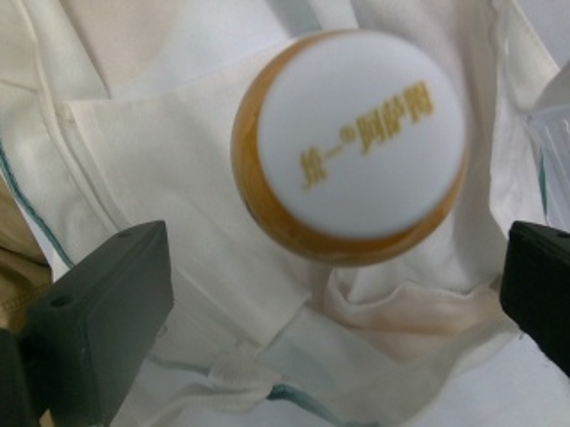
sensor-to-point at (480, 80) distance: 13.1 cm
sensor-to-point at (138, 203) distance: 19.0 cm
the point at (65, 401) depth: 6.5 cm
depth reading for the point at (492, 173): 13.1 cm
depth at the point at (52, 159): 16.6 cm
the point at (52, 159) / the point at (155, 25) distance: 10.3 cm
